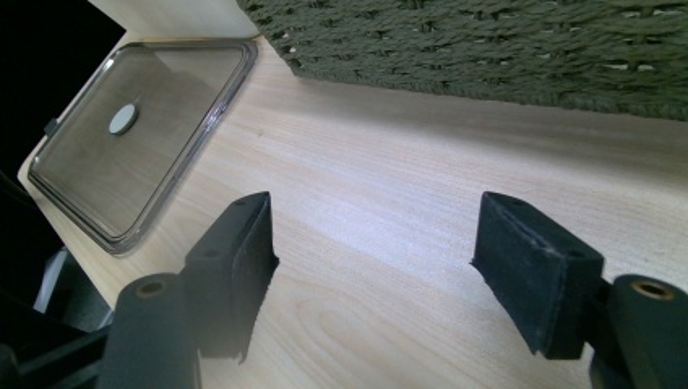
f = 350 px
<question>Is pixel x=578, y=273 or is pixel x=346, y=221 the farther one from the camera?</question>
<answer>pixel x=346, y=221</answer>
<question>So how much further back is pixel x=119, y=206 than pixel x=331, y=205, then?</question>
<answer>10.1 centimetres</answer>
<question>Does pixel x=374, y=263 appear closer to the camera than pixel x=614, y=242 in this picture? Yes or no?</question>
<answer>no</answer>
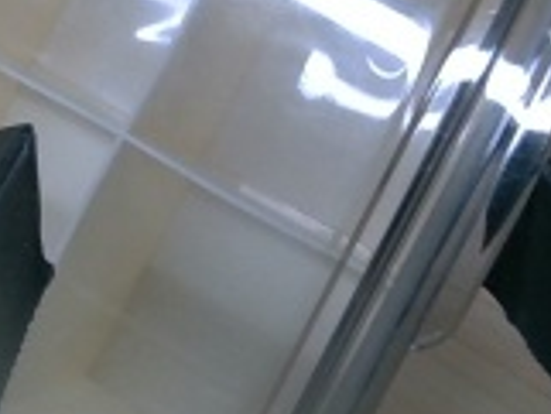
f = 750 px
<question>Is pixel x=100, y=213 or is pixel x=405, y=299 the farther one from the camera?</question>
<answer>pixel x=100, y=213</answer>
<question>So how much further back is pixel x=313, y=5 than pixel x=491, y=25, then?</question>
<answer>7.9 centimetres</answer>
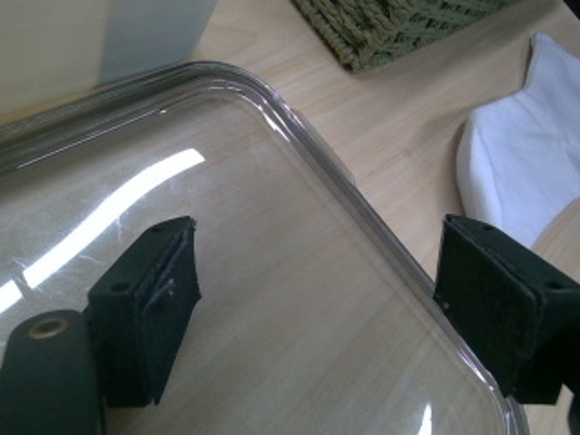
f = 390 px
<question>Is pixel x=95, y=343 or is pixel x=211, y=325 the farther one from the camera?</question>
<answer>pixel x=211, y=325</answer>
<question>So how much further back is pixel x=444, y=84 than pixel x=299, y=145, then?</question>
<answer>7.9 centimetres</answer>
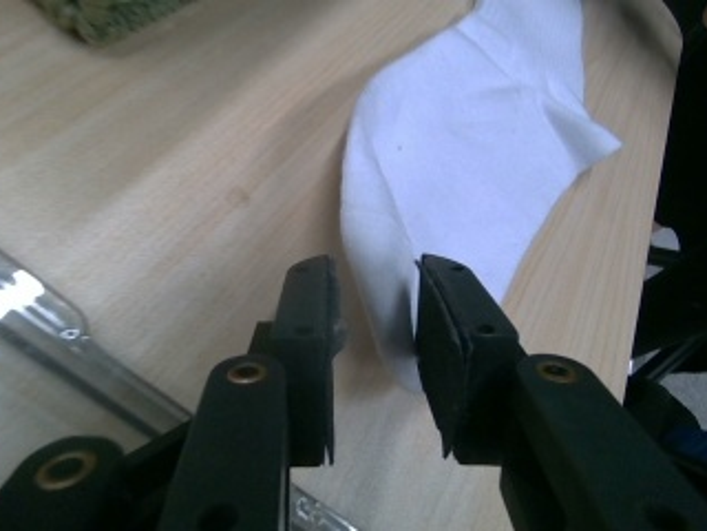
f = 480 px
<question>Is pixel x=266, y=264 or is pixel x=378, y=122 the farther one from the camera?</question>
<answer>pixel x=378, y=122</answer>
